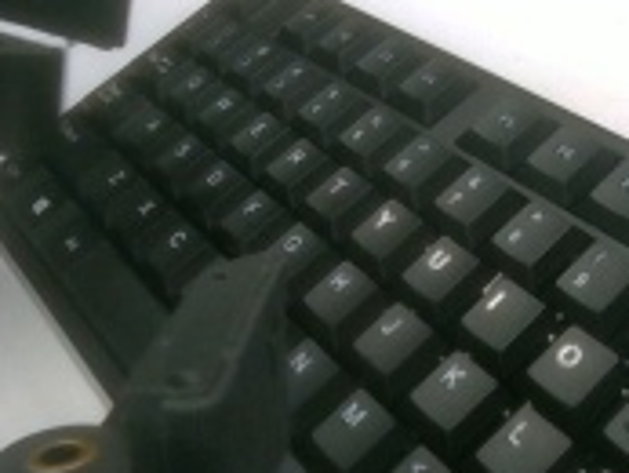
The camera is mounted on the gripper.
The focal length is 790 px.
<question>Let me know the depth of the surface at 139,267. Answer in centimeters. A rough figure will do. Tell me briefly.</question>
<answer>Seen from the camera, the surface at 139,267 lies at a depth of 22 cm.</answer>
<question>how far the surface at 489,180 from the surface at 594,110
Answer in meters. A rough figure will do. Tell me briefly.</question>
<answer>Taking depth into account, the surface at 489,180 and the surface at 594,110 are 0.06 m apart.</answer>
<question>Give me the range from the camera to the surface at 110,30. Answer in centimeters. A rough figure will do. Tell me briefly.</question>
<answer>From where the picture was taken, the surface at 110,30 is about 21 cm away.</answer>
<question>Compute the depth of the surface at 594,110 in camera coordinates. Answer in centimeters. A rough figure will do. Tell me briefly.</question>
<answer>In camera coordinates, the surface at 594,110 has a depth of 22 cm.</answer>
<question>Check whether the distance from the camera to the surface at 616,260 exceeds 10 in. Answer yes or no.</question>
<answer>No.</answer>
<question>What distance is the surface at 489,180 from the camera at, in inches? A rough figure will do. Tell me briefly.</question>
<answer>The range from the camera to the surface at 489,180 is 7 in.</answer>
